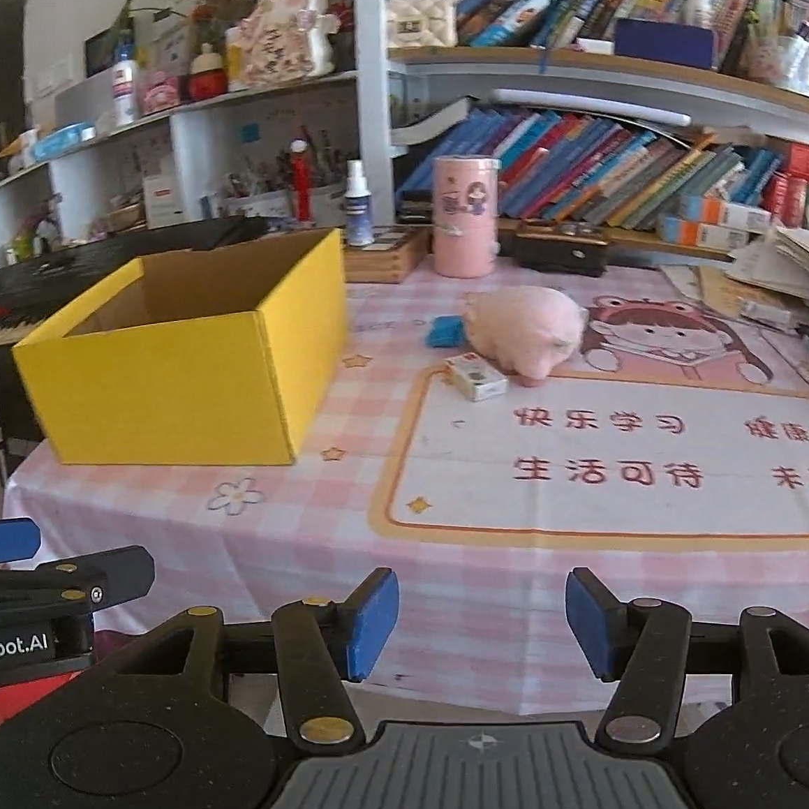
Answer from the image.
Hey, how wide's the small carton at (475, 377)?
38 millimeters
Camera-wise, the tabletop at (568, 550) or the pig at (526, 330), which is closer?
the tabletop
Looking at this photo, is the blue block at (444, 331) or the small carton at (475, 377) farther from where the picture was taken?
the blue block
What's the z-distance of the yellow box at (184, 382) from the camera?
304 millimeters
